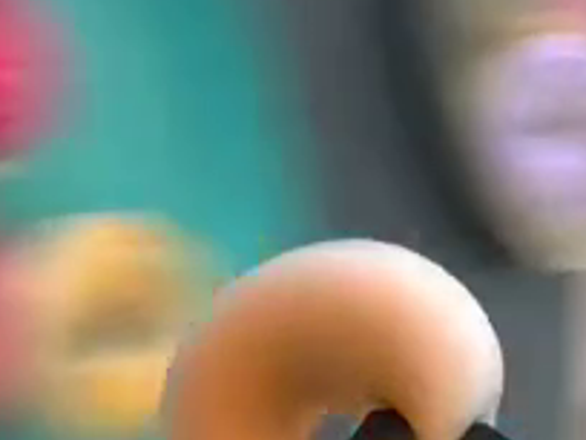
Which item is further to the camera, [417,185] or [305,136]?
[417,185]

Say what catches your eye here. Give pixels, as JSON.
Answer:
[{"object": "orange donut", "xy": [326, 418]}]

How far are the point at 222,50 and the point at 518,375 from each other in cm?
20.2

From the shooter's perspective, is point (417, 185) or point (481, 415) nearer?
point (481, 415)

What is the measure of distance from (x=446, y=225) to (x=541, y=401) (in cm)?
10.7

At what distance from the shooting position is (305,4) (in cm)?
28.2

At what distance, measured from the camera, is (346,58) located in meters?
0.296

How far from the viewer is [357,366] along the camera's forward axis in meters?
0.110

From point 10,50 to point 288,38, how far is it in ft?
0.380

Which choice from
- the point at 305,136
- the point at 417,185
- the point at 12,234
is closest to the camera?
the point at 12,234

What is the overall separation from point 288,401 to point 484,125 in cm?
24.8

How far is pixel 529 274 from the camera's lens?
1.307ft

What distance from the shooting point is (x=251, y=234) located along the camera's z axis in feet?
0.799

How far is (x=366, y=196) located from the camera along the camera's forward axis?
29.6 centimetres

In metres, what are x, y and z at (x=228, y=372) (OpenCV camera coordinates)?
(-0.008, 0.019, 0.115)

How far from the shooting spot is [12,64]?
0.555 ft

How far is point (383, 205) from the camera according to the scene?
30.4 centimetres

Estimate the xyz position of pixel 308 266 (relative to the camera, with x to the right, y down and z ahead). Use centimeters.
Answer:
(0.2, 0.6, 11.2)
